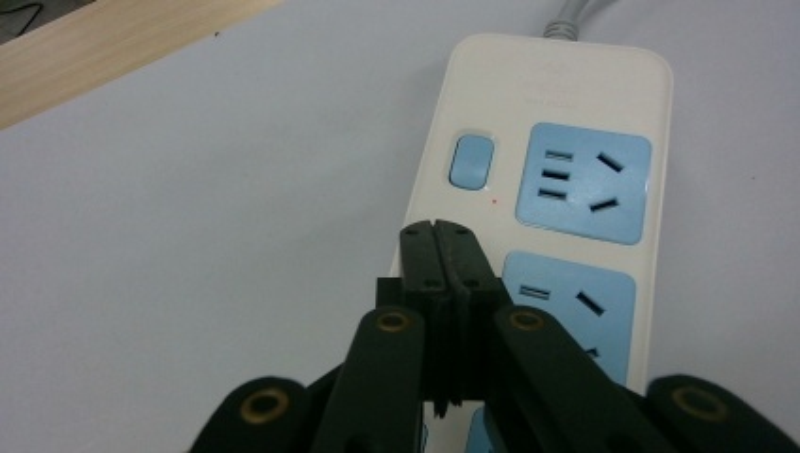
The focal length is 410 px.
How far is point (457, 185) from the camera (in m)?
0.124
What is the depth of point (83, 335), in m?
0.161
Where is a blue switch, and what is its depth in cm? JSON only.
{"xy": [472, 161], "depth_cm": 12.6}
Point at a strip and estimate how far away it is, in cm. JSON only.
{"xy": [566, 142], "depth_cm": 12.2}
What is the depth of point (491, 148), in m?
0.126
